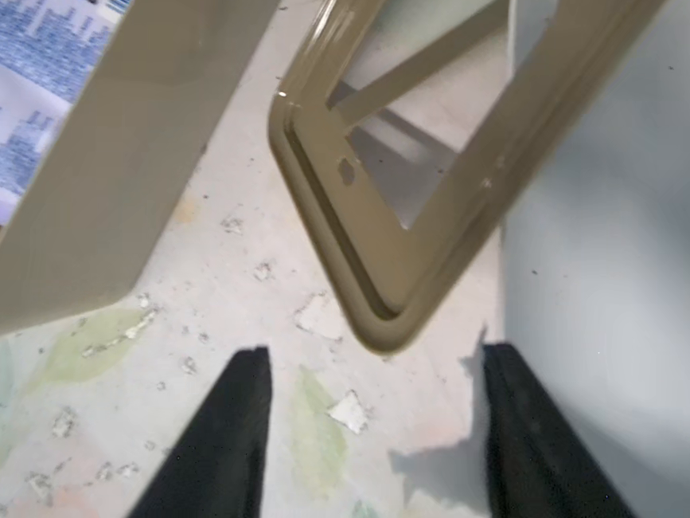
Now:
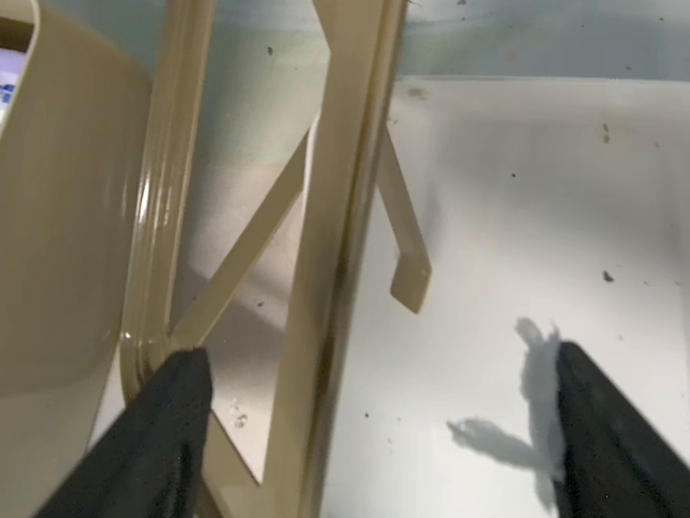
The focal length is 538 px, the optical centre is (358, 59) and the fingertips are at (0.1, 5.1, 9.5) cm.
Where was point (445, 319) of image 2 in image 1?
[594, 181]
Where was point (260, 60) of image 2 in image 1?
out of view
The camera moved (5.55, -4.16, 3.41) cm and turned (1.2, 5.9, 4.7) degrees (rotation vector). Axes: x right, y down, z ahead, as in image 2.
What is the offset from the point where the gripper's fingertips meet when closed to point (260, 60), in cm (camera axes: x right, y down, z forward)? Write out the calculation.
Same point in image 1: out of view, so can't triangulate
Estimated depth ~ 23.3 cm
Right of the camera = (x - centre x) * depth / focal length = (260 - 358) * 23.3 / 538 = -4.2 cm
Down from the camera = (y - centre y) * depth / focal length = (60 - 59) * 23.3 / 538 = 0.0 cm
Offset = (right, down, depth) - fingertips = (-4.2, 0.0, 23.3) - (0.1, 5.1, 9.5) = (-4.3, -5.1, 13.8) cm
If I closed now, would that point be between the fingertips? no
